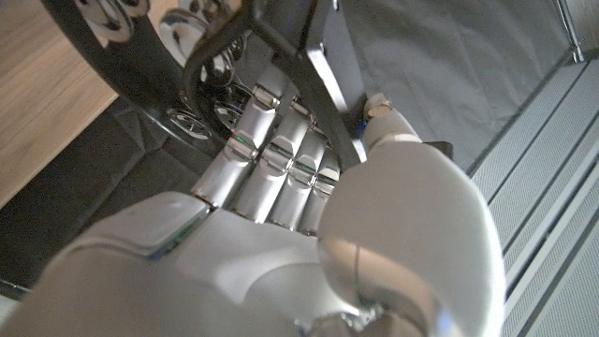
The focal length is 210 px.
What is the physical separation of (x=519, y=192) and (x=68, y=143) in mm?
1892

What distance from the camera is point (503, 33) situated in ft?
2.16

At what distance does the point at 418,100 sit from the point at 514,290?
1.06 metres

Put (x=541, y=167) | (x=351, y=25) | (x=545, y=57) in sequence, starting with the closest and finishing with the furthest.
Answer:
(x=351, y=25), (x=545, y=57), (x=541, y=167)

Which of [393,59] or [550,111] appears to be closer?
[393,59]

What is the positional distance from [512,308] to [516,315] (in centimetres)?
2.5

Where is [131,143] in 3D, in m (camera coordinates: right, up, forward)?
(-0.357, 0.062, 0.433)

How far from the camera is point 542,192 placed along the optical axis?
114.5 centimetres

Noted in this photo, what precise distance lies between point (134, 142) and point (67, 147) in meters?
0.11

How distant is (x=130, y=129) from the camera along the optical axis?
1.404 feet

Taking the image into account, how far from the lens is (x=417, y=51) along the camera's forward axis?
23.43 inches

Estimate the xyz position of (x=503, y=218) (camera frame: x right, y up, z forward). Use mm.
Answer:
(1135, -224, 1179)

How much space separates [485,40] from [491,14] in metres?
0.07

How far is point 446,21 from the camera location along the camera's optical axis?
60.1cm

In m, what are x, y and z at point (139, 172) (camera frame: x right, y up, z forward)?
(-0.350, 0.006, 0.447)

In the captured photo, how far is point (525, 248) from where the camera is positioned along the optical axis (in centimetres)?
105.9

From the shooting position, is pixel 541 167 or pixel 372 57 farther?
pixel 541 167

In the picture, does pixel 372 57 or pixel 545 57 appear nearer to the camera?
pixel 372 57

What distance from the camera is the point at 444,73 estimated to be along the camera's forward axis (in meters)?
0.63

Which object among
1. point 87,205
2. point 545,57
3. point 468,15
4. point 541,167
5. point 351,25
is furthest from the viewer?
point 541,167

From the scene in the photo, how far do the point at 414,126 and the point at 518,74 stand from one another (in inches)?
17.22

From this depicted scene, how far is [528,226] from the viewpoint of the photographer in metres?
1.10

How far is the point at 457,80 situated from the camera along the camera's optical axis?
648 mm
